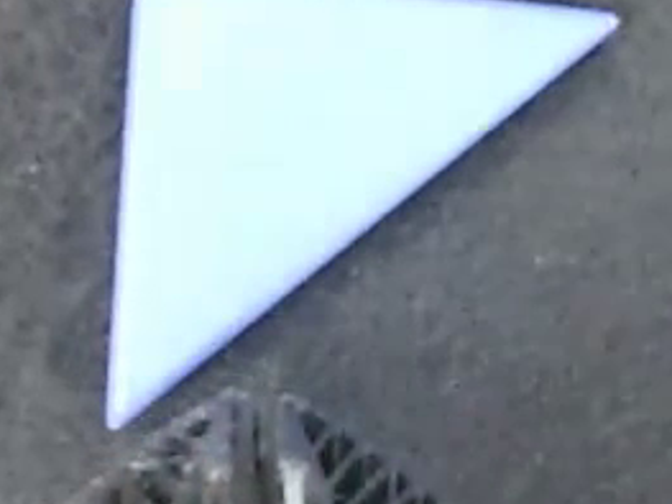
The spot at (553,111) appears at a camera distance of 0.13 m.
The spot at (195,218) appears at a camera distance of 0.12 m.
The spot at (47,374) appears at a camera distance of 0.13 m.
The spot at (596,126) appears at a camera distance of 0.13 m.
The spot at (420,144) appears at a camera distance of 0.12 m.
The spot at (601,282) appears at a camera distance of 0.13 m.
